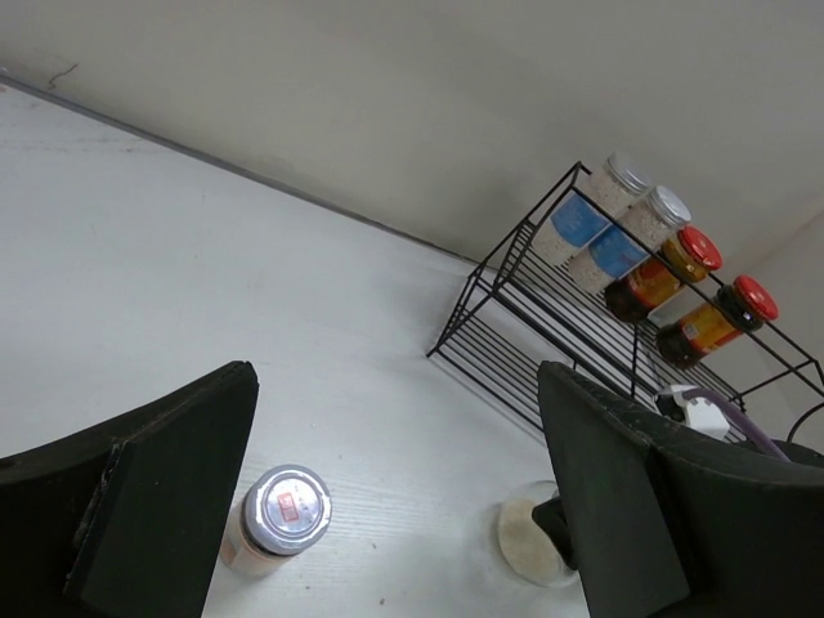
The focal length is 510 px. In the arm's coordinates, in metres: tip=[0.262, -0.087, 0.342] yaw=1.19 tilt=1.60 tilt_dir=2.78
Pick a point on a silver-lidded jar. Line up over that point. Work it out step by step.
Silver-lidded jar: pixel (281, 515)
Spot straight below the gripper: (186, 596)
Offset right in the picture ≈ 0.036 m
Offset up in the picture ≈ 0.037 m
Picture right, in the arm's axes = (cos(yaw), sin(yaw)) = (cos(1.19), sin(1.19)) = (0.372, 0.928)
Picture up, in the arm's axes = (-sin(yaw), cos(yaw)) = (-0.928, 0.372)
Move = offset right × picture right + offset up × picture up = 0.036 × (0.372, 0.928) + 0.037 × (-0.928, 0.372) = (-0.021, 0.047) m
New position = tip + move = (0.262, -0.087) + (-0.021, 0.047) = (0.241, -0.040) m
Distance to move = √((-0.021)² + 0.047²) = 0.051 m
Lined up already (within 0.02 m)? 0.051 ≥ 0.02, so no
